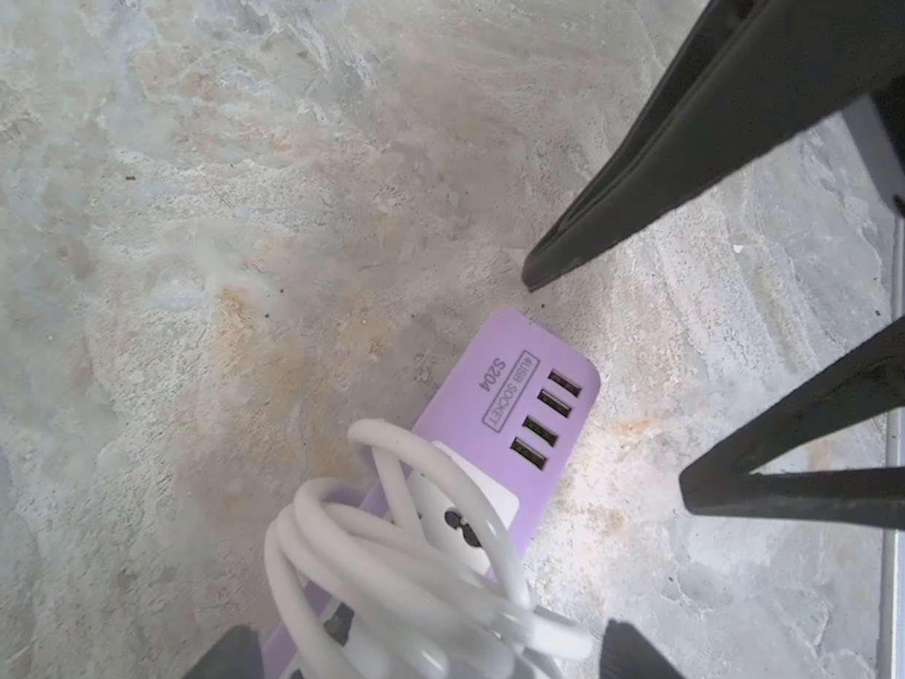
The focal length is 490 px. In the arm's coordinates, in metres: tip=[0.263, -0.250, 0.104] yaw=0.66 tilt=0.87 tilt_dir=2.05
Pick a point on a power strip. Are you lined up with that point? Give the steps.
Power strip: pixel (508, 409)
Going straight down, the gripper lands at: (433, 635)
Error right in the image ≈ 0.030 m
Error up in the image ≈ 0.054 m
Image right, in the arm's axes = (cos(yaw), sin(yaw)) = (cos(0.66), sin(0.66)) = (0.790, 0.613)
Image up, in the arm's axes = (-sin(yaw), cos(yaw)) = (-0.613, 0.790)
Move = error right × image right + error up × image up = 0.030 × (0.790, 0.613) + 0.054 × (-0.613, 0.790) = (-0.009, 0.061) m
Target = tip + move = (0.263, -0.250) + (-0.009, 0.061) = (0.254, -0.189) m
Distance to move = √((-0.009)² + 0.061²) = 0.062 m
Lined up (within 0.02 m)? 0.062 ≥ 0.02, so no
